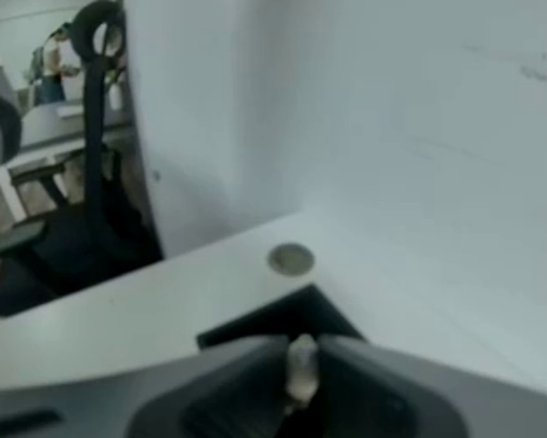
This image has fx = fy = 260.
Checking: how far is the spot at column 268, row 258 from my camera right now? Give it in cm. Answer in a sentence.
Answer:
From where the picture was taken, the spot at column 268, row 258 is about 35.9 cm away.
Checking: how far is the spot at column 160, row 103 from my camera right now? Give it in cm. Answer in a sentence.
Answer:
From where the picture was taken, the spot at column 160, row 103 is about 49.1 cm away.
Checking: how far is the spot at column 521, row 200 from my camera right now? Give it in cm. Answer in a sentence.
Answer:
From where the picture was taken, the spot at column 521, row 200 is about 17.6 cm away.
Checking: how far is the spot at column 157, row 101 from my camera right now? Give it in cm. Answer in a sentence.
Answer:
From where the picture was taken, the spot at column 157, row 101 is about 48.6 cm away.
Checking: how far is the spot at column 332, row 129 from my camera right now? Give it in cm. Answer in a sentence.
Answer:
From where the picture was taken, the spot at column 332, row 129 is about 35.1 cm away.
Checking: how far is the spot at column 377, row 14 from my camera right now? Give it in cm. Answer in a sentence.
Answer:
From where the picture was taken, the spot at column 377, row 14 is about 23.4 cm away.
